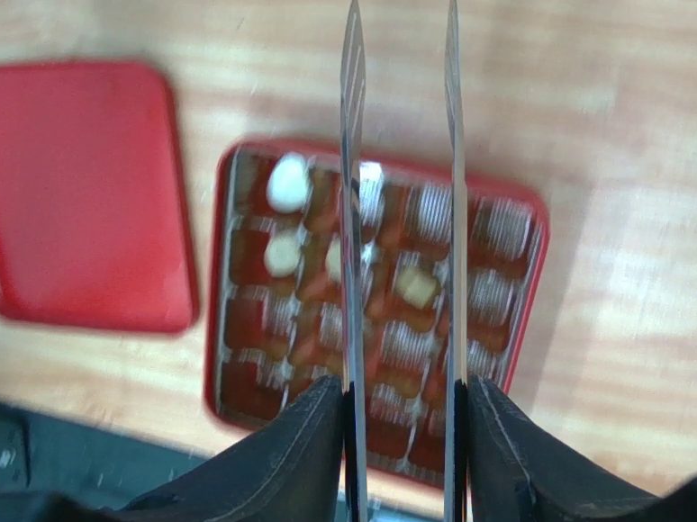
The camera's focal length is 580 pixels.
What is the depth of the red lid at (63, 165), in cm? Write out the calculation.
True size ≈ 18.8 cm
Edge pixels: (50, 63), (84, 326)
Apparent size = √((84 − 50)² + (326 − 63)²) = 265 px
Distance = focal length × true size ÷ apparent size = 580 × 18.8 ÷ 265 = 41.1 cm
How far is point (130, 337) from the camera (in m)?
0.441
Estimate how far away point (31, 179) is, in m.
0.418
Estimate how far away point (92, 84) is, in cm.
38.2
